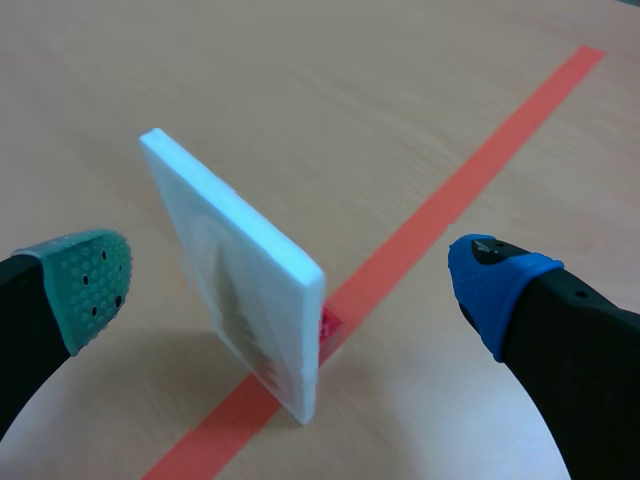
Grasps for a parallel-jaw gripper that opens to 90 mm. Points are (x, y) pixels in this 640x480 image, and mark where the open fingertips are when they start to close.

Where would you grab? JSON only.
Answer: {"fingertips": [[159, 331], [306, 211]]}

